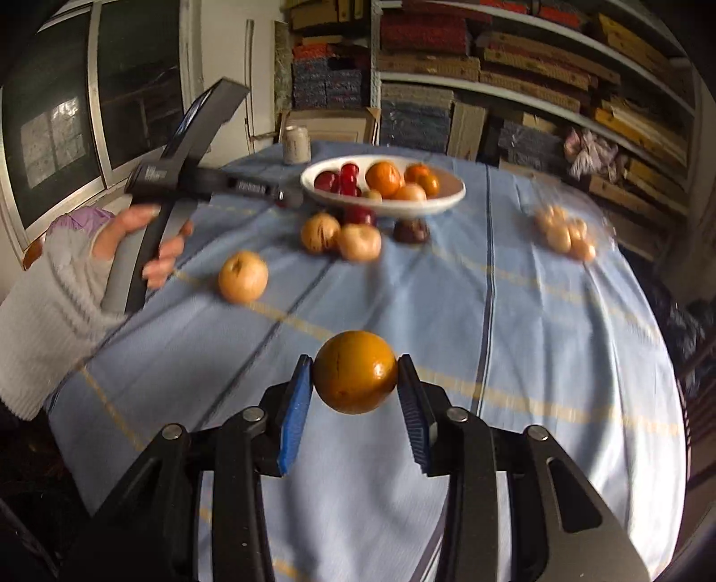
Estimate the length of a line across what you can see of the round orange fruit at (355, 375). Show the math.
True span ≈ 3.5 cm
Edge pixels: (355, 330), (355, 414)
Span in the image = 414 - 330 = 84 px
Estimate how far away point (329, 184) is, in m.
0.378
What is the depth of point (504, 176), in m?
0.599
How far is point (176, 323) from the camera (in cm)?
21.7
